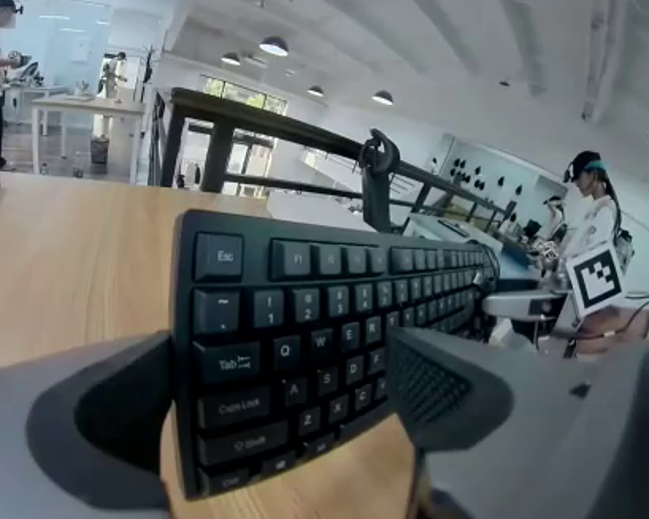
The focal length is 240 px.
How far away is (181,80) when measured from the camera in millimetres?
4859

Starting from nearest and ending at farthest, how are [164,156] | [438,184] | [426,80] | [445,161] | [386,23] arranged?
[164,156] → [438,184] → [386,23] → [426,80] → [445,161]

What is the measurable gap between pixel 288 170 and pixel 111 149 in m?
6.39

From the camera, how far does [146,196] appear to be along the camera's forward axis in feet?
1.46

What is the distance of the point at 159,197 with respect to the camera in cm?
46.2

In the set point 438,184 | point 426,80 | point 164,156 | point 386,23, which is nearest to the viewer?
point 164,156

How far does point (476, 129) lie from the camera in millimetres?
4718

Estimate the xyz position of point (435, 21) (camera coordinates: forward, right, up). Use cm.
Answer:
(278.0, 216.0, 390.0)

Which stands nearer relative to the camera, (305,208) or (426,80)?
(305,208)

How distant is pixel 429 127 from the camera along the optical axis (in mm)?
5565

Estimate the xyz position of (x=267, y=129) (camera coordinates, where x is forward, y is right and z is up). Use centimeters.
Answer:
(66.6, -17.3, 41.2)

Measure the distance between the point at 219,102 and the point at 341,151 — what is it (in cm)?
53.2

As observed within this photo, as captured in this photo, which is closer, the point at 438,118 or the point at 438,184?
the point at 438,184

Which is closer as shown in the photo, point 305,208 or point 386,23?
point 305,208

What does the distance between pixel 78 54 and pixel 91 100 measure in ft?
9.47

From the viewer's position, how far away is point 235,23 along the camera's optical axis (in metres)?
3.88

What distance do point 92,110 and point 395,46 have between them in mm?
5895

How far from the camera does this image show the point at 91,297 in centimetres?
20.7

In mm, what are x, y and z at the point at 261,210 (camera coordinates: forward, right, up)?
(622, -172, 132)

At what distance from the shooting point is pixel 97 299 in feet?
0.69

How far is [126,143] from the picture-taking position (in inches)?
107.87

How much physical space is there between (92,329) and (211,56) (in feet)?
25.97

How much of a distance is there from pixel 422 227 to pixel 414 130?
5.88m
